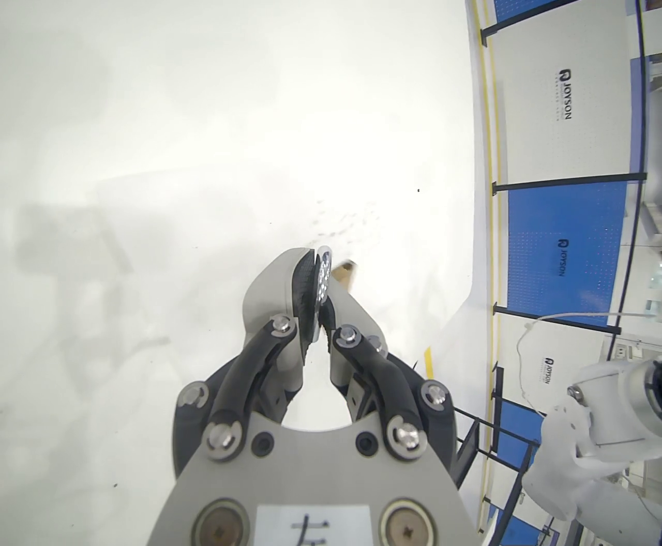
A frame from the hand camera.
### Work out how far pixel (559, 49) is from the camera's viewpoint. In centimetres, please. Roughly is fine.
158 cm.

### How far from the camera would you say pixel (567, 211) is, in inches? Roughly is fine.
80 in.

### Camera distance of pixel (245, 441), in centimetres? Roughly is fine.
6 cm.

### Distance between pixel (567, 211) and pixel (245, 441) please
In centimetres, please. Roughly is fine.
298 cm.

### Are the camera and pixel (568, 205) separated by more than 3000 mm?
No.

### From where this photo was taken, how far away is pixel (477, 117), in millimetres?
2022 mm.

